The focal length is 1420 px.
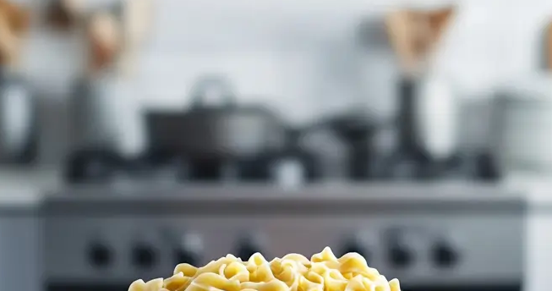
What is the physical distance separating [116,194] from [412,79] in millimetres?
938

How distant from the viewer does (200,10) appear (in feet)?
12.1

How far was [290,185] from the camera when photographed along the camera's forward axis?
306 centimetres

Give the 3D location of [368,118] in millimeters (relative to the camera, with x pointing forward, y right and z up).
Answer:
(3512, 230, 66)

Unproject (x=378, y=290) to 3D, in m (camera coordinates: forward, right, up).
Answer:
(1.14, 0.08, -0.12)

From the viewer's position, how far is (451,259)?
290 centimetres

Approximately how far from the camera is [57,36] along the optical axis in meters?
3.68

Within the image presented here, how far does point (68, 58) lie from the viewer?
3679 mm

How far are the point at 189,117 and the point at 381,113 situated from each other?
0.65 meters

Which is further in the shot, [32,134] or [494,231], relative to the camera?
[32,134]

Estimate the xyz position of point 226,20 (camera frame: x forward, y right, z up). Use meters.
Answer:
(3.67, -0.13, 0.32)

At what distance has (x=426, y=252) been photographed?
291 centimetres

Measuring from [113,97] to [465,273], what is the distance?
41.8 inches

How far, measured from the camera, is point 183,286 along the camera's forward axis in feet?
3.77

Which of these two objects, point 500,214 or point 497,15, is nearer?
point 500,214

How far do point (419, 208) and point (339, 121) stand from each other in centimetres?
61

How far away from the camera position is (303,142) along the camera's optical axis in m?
3.27

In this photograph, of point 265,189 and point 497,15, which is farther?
point 497,15

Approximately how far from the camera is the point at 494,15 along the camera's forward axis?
3660 mm

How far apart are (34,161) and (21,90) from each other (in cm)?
19

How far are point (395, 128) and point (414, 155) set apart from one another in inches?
8.9
